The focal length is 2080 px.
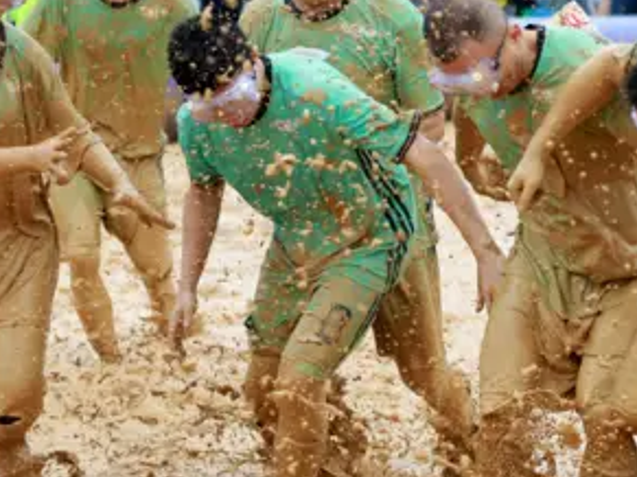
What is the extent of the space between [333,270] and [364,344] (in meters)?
2.92

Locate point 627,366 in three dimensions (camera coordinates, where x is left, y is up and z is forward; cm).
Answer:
(-87, -36, 584)

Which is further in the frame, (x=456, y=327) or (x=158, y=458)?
(x=456, y=327)

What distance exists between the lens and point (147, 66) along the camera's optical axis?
8304 millimetres

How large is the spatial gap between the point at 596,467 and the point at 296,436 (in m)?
0.96

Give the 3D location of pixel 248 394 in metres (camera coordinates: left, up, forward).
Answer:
(0.23, -0.51, 6.75)

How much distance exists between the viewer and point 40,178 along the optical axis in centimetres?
650

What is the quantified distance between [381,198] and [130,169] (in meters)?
2.35

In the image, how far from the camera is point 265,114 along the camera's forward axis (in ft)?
19.9

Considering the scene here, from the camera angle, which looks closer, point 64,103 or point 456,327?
point 64,103

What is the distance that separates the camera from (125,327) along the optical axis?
9.32m

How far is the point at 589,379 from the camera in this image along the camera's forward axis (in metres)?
5.97

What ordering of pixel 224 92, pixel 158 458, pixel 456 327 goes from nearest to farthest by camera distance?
pixel 224 92 → pixel 158 458 → pixel 456 327

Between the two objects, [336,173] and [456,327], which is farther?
[456,327]

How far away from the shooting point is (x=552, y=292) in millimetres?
6072

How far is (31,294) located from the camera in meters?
6.47

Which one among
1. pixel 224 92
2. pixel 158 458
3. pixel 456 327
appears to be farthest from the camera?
pixel 456 327

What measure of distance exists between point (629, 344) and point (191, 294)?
1.38m

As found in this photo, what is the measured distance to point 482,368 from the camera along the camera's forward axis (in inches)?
238

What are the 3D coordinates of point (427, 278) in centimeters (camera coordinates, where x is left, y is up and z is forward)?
(-35, -13, 660)

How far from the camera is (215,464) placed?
734cm

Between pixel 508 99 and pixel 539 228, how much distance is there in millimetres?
403

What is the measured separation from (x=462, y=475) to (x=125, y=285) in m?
4.04
